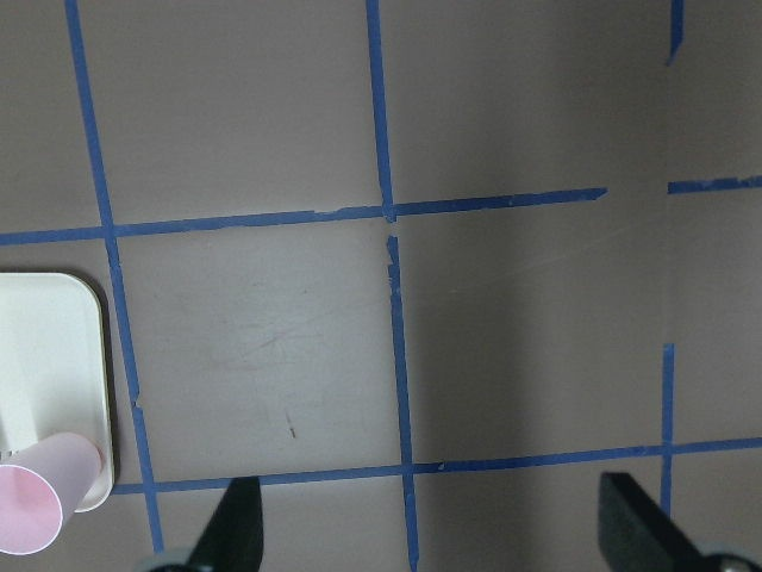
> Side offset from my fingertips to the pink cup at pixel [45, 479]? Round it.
27 cm to the left
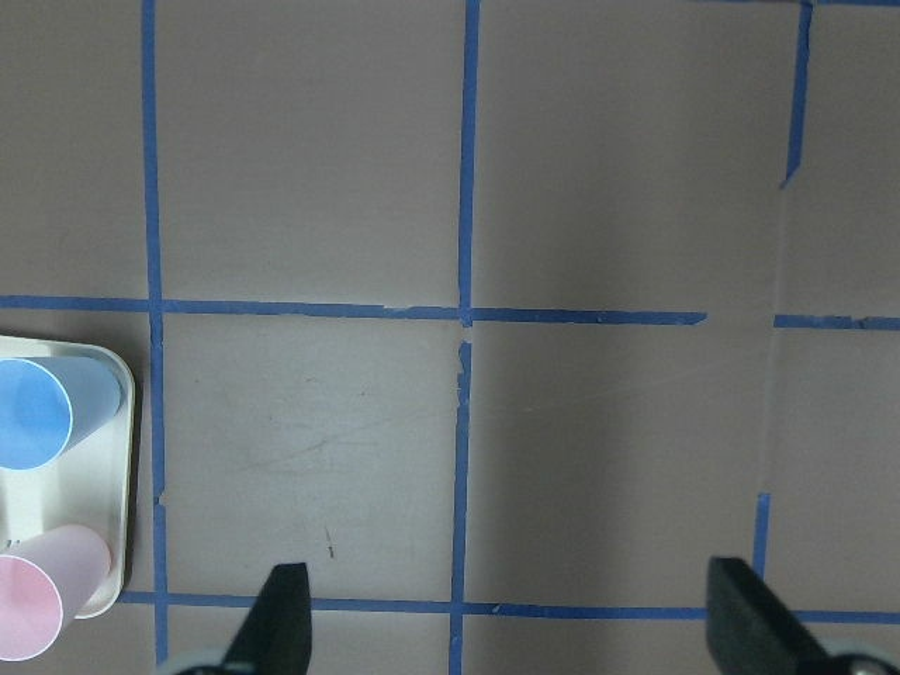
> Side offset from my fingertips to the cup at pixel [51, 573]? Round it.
29 cm to the left
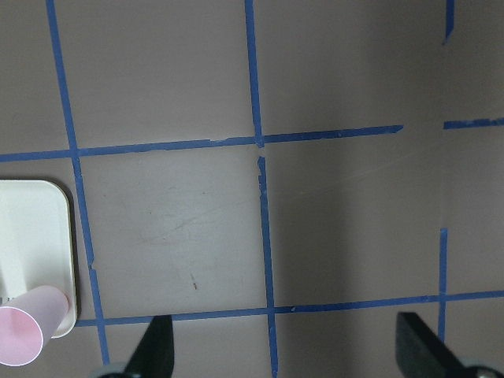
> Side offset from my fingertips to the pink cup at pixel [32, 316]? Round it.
27 cm to the left
